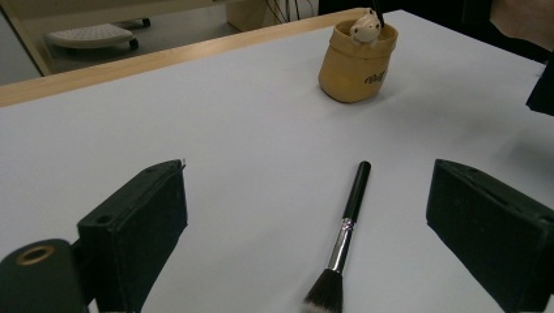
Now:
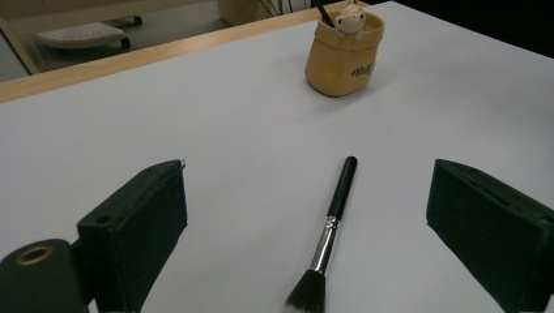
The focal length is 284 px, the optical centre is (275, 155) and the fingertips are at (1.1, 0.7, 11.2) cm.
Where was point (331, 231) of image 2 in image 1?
[347, 233]
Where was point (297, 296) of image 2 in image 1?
[316, 294]
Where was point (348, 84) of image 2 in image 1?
[360, 90]
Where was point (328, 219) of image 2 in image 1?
[344, 222]
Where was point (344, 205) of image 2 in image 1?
[359, 208]
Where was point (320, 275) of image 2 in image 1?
[338, 275]
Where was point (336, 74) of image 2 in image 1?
[349, 81]
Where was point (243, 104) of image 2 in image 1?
[257, 109]
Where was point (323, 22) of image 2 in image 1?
[338, 30]
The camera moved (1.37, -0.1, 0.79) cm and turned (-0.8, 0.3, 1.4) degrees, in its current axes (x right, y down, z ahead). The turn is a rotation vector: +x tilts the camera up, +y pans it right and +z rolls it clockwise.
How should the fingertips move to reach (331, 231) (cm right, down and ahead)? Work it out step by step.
Same point in image 1: (347, 233)
Lens distortion: small
Corrected for the turn = (347, 233) rotated by (0.8, -0.3, -1.4) degrees = (347, 227)
Parallax in x = 347 - 331 = 16 px
Pixels from centre = 347 - 275 = 72 px
Depth = (focal length * move right - pixels from centre * move ahead) / parallax = (284 * 1.37 - 72 * 0.79) / 16 = (389.08 - 56.88) / 16 = 332.2 / 16 = 20.8 cm
Right of the camera = (x - centre x) * depth / focal length = (331 - 275) * 20.8 / 284 = 4.1 cm
Down from the camera = (y - centre y) * depth / focal length = (231 - 155) * 20.8 / 284 = 5.6 cm
From the fingertips = (right, down, depth) - fingertips = (4.1, 5.6, 20.8) - (1.1, 0.7, 11.2) = (3.0, 4.9, 9.6) cm
Between the fingers? no
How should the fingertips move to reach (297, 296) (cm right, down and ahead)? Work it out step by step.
Same point in image 1: (316, 294)
Lens distortion: small
Corrected for the turn = (316, 294) rotated by (0.8, -0.3, -1.4) degrees = (318, 288)
Parallax in x = 318 - 297 = 21 px
Pixels from centre = 318 - 275 = 43 px
Depth = (focal length * move right - pixels from centre * move ahead) / parallax = (284 * 1.37 - 43 * 0.79) / 21 = (389.08 - 33.97) / 21 = 355.11 / 21 = 16.9 cm
Right of the camera = (x - centre x) * depth / focal length = (297 - 275) * 16.9 / 284 = 1.3 cm
Down from the camera = (y - centre y) * depth / focal length = (296 - 155) * 16.9 / 284 = 8.4 cm
From the fingertips = (right, down, depth) - fingertips = (1.3, 8.4, 16.9) - (1.1, 0.7, 11.2) = (0.2, 7.7, 5.7) cm
Between the fingers? no
